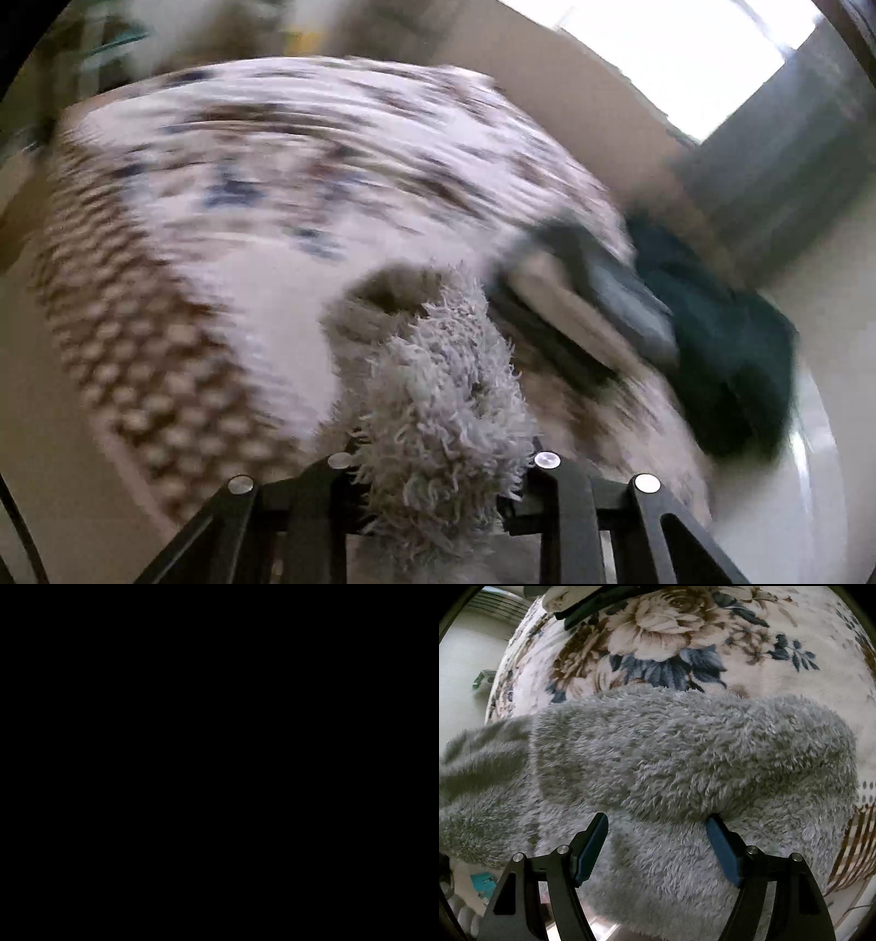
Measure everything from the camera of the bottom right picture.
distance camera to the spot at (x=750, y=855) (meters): 0.065
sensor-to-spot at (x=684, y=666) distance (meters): 0.168
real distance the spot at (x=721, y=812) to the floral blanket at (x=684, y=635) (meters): 0.215
